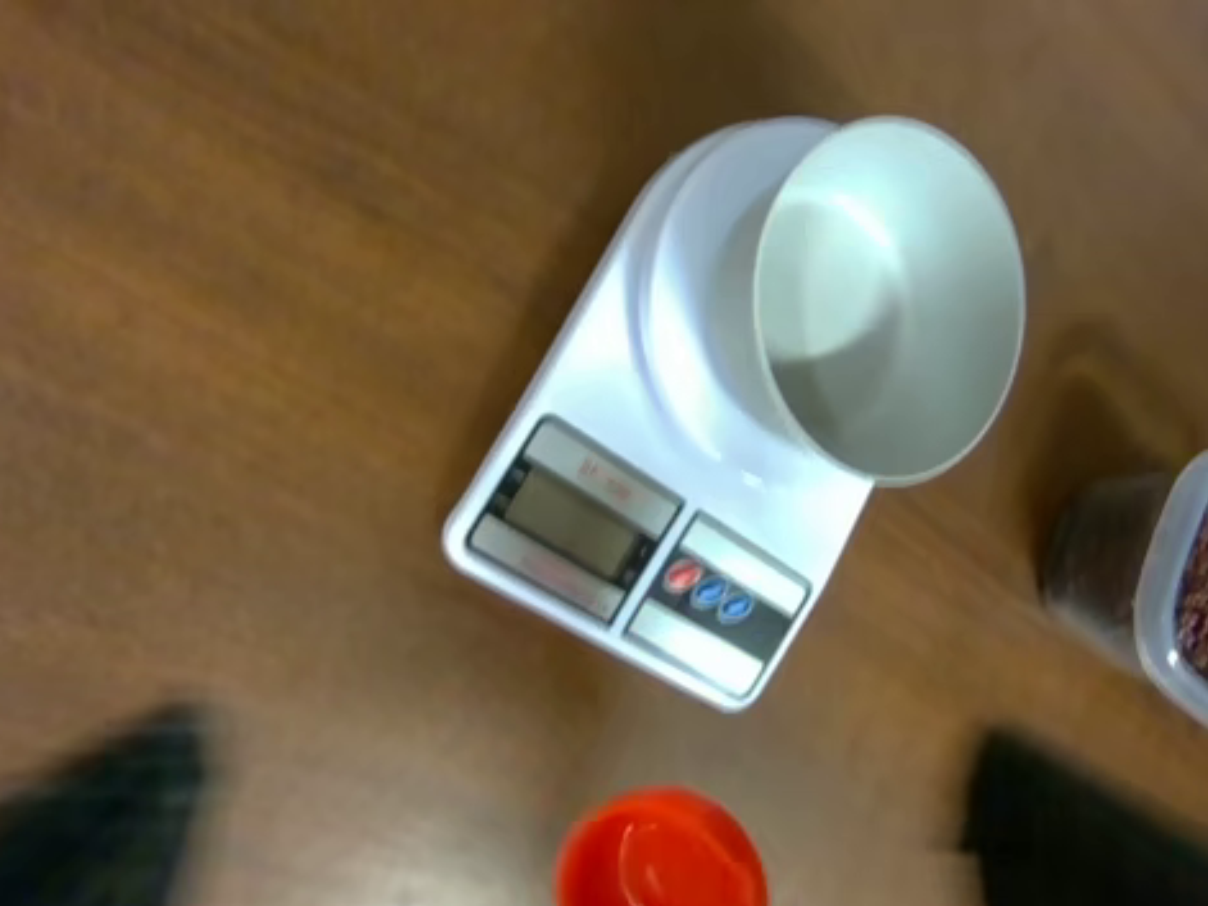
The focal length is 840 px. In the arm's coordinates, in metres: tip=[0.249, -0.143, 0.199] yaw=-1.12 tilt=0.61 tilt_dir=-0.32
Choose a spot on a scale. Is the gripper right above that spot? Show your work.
Scale: pixel (652, 517)
Going straight down, the gripper lands at: (324, 540)
Offset right in the image ≈ 0.117 m
Offset up in the image ≈ 0.007 m
Image right, in the arm's axes = (cos(yaw), sin(yaw)) = (cos(-1.12), sin(-1.12)) = (0.436, -0.900)
Image up, in the arm's axes = (-sin(yaw), cos(yaw)) = (0.900, 0.436)
Move = offset right × image right + offset up × image up = 0.117 × (0.436, -0.900) + 0.007 × (0.900, 0.436) = (0.057, -0.102) m
New position = tip + move = (0.249, -0.143) + (0.057, -0.102) = (0.306, -0.245) m
Distance to move = √(0.057² + (-0.102)²) = 0.117 m
Lined up (within 0.02 m)? 0.117 ≥ 0.02, so no
